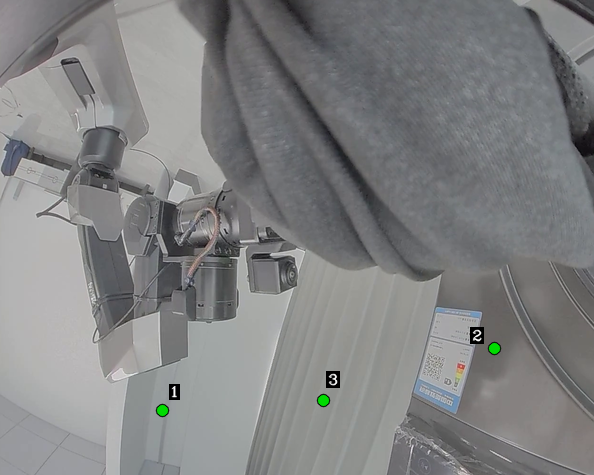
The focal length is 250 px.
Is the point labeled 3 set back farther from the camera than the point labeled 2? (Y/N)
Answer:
Y
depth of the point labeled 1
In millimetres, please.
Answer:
Roughly 2012 millimetres.
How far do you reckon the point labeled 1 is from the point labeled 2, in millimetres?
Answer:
I'd say 2941 millimetres.
